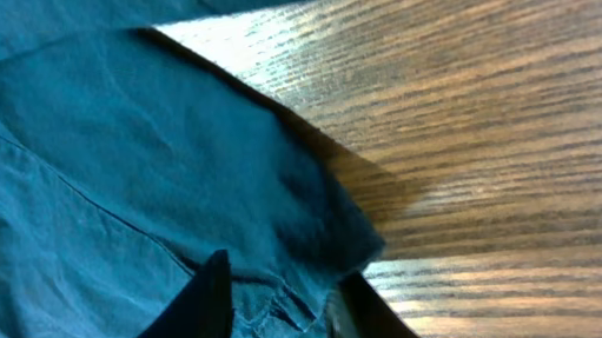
Prompt: Are the gripper fingertips closer than 3 cm to the blue fabric at [104, 169]?
a: Yes
b: No
Response: b

